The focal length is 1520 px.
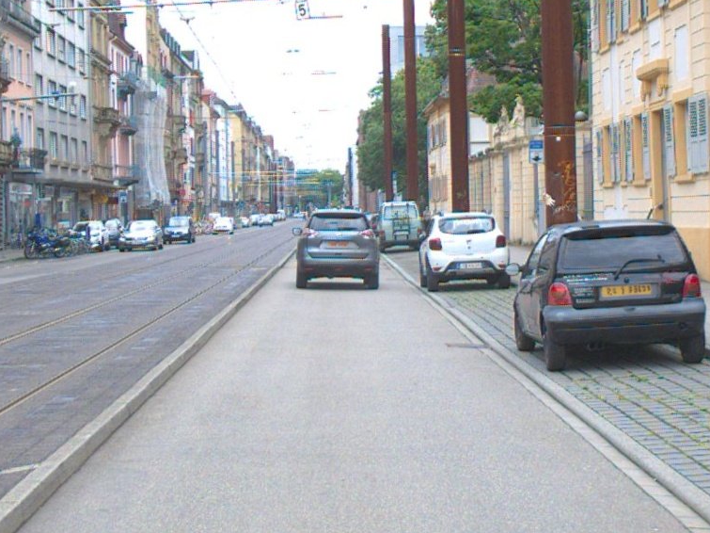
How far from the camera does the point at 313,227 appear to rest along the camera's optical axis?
32.4m

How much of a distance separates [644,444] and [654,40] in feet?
70.2

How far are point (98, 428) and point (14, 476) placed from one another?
1.97 metres

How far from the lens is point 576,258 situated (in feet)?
48.8

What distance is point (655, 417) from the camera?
1134cm

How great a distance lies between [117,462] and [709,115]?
19.3 m

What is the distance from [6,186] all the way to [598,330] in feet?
216

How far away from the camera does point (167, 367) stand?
14.3 metres

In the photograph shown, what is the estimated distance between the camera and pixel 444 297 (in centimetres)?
2882

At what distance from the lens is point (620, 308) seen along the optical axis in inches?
578

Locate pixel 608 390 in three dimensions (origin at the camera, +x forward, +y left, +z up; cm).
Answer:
(1328, -222, -102)

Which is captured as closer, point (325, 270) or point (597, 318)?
point (597, 318)

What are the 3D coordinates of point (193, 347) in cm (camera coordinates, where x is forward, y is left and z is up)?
(1681, 178, -84)

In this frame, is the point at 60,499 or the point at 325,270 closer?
the point at 60,499

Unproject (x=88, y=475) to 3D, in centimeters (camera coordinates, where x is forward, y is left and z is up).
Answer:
(894, 156, -116)

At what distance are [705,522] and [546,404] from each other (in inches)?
188

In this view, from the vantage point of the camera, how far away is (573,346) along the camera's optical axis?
49.6 ft

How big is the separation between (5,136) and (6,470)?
70635 millimetres

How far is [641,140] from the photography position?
33.1 meters

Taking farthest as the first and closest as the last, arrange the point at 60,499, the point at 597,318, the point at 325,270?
1. the point at 325,270
2. the point at 597,318
3. the point at 60,499

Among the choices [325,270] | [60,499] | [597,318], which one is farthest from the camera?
[325,270]

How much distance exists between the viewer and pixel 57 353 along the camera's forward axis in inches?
659
